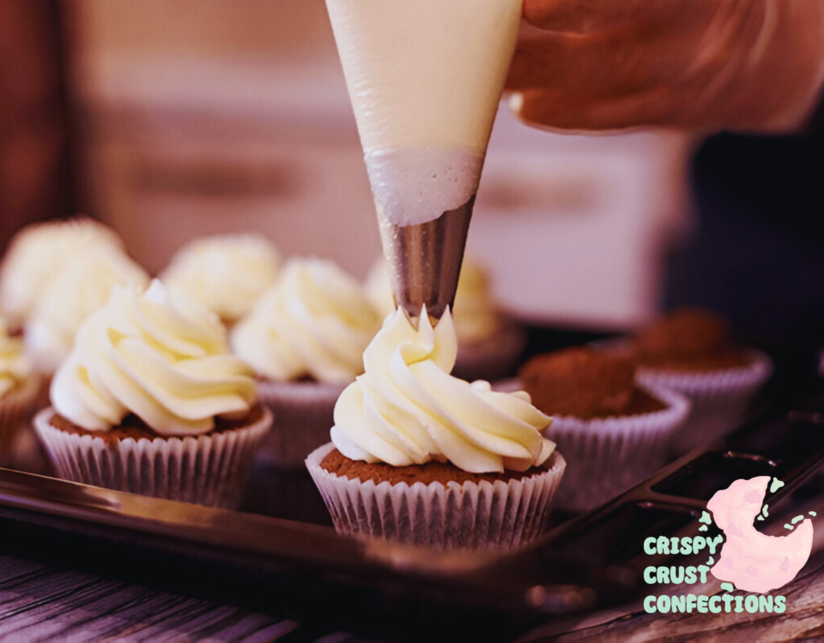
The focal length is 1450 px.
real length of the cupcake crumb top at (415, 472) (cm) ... 6.0
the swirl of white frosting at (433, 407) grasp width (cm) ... 5.7
